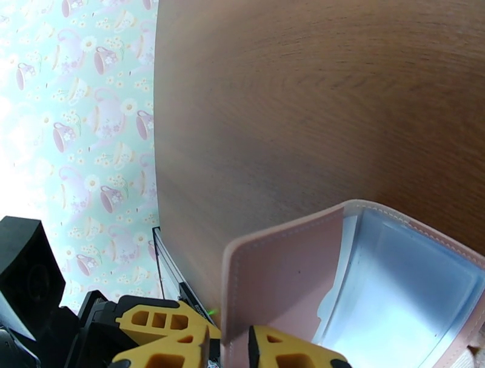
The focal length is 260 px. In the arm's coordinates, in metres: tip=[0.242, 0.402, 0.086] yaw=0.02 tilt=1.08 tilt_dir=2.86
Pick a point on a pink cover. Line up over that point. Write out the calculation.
Pink cover: at (278, 272)
Spot straight below the gripper: (271, 316)
Error right in the picture ≈ 0.003 m
Error up in the picture ≈ 0.023 m
Picture right, in the arm's axes = (cos(yaw), sin(yaw)) = (cos(0.02), sin(0.02)) = (1.000, 0.020)
Picture up, in the arm's axes = (-sin(yaw), cos(yaw)) = (-0.020, 1.000)
Move = error right × picture right + error up × picture up = 0.003 × (1.000, 0.020) + 0.023 × (-0.020, 1.000) = (0.003, 0.023) m
Goal = tip + move = (0.242, 0.402) + (0.003, 0.023) = (0.245, 0.425) m
Distance to move = √(0.003² + 0.023²) = 0.023 m
Lined up before the move (within 0.02 m)? 0.023 ≥ 0.02, so no
